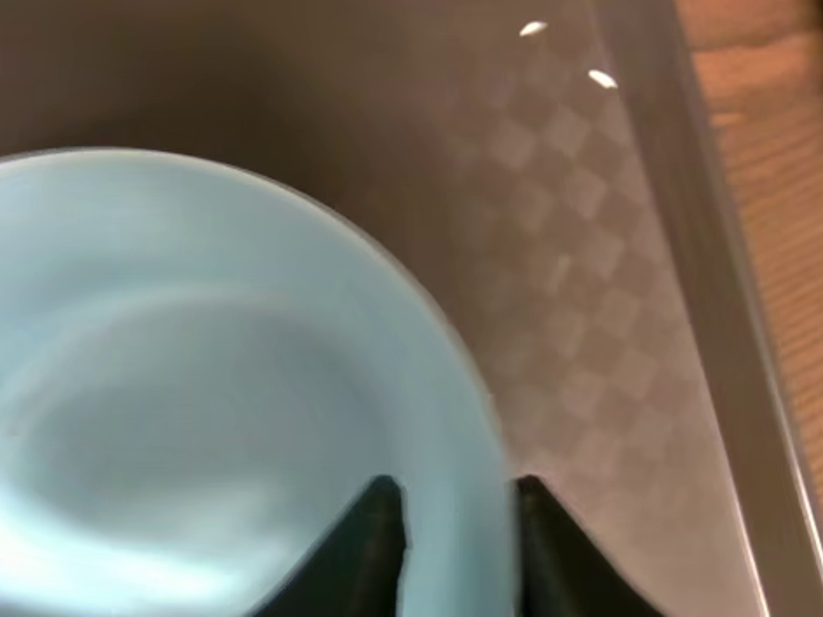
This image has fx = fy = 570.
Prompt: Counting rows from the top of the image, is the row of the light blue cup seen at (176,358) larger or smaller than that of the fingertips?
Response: smaller

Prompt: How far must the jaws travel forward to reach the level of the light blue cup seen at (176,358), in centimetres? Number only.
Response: 3.0

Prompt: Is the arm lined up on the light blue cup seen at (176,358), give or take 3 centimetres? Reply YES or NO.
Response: NO

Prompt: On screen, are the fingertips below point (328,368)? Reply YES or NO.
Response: YES

